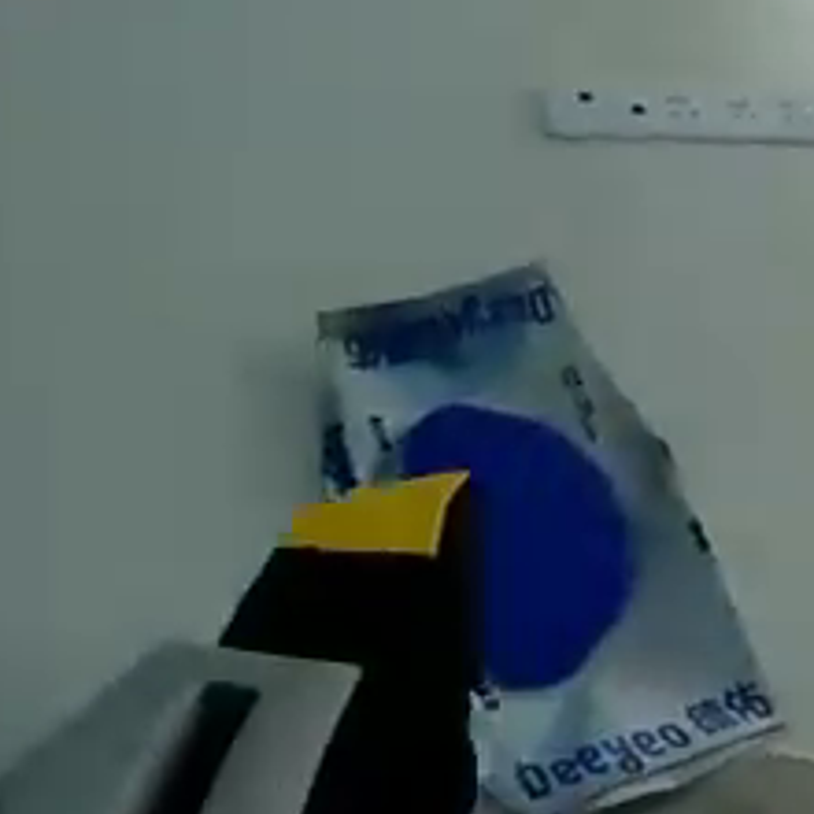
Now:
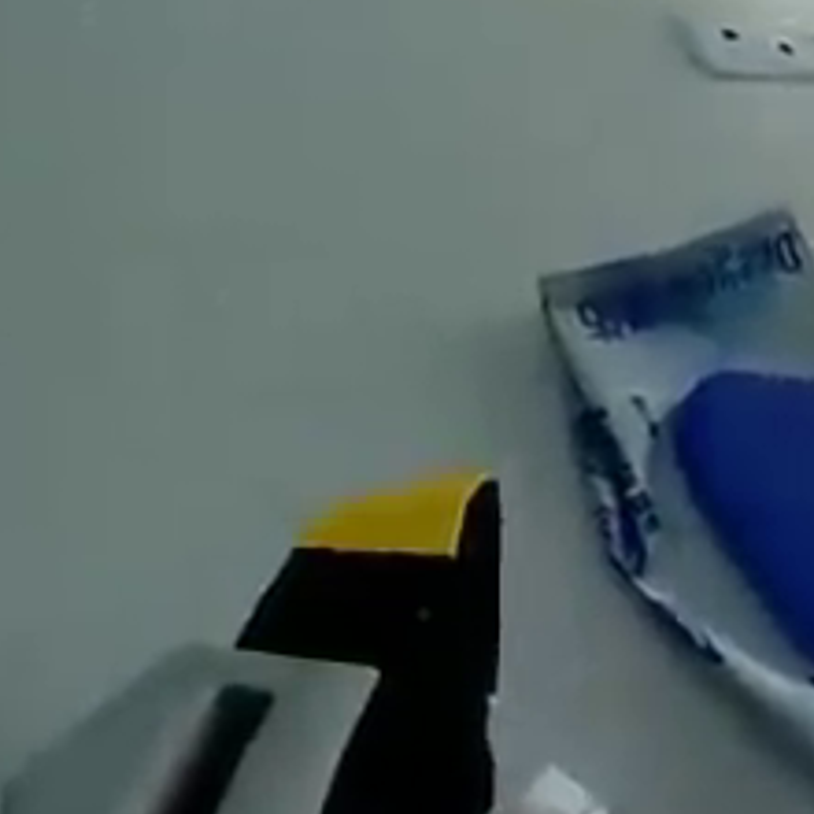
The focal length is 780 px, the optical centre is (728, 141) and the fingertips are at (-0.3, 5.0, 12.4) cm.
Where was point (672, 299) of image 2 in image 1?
[426, 339]
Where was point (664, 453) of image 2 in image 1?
[388, 466]
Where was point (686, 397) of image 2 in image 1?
[418, 423]
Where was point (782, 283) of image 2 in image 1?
[532, 332]
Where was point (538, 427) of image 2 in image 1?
[309, 441]
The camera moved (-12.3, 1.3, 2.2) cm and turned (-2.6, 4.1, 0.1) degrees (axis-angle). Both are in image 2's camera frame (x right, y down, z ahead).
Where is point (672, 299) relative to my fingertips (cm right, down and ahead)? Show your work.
In image 1: (426, 339)
Lens distortion: too large to triangulate
Estimated depth: about 26.1 cm
Right of the camera = (x - centre x) * depth / focal length = (672 - 728) * 26.1 / 780 = -1.9 cm
Down from the camera = (y - centre y) * depth / focal length = (299 - 141) * 26.1 / 780 = 5.3 cm
From the fingertips = (right, down, depth) - fingertips = (-1.9, 5.3, 26.1) - (-0.3, 5.0, 12.4) = (-1.6, 0.3, 13.7) cm
Is that point where the fingertips would close? no
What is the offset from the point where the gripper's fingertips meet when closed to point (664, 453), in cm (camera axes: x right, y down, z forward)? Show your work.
In image 1: (388, 466)
Lens distortion: too large to triangulate
Estimated depth: about 22.3 cm
Right of the camera: about -2.0 cm
Down from the camera: about 9.5 cm
From the fingertips = (right, down, depth) - fingertips = (-2.0, 9.5, 22.3) - (-0.3, 5.0, 12.4) = (-1.7, 4.5, 9.9) cm
Is that point where the fingertips would close? no
